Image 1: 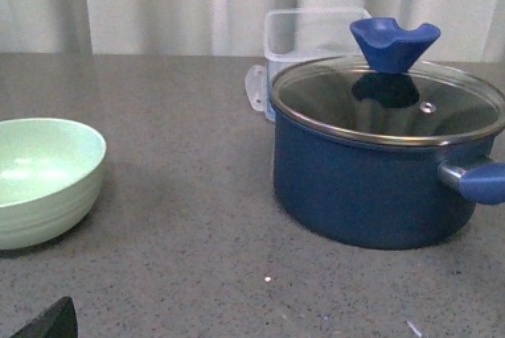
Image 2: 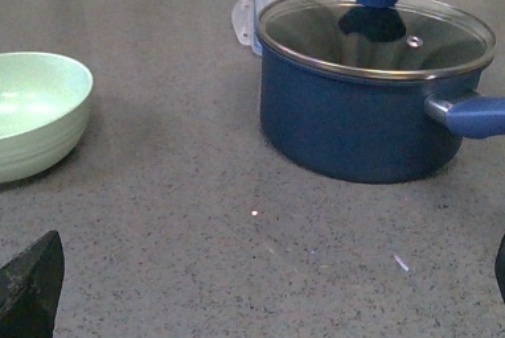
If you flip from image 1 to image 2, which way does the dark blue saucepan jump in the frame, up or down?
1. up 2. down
1. up

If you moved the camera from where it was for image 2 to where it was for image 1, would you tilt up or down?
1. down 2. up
2. up

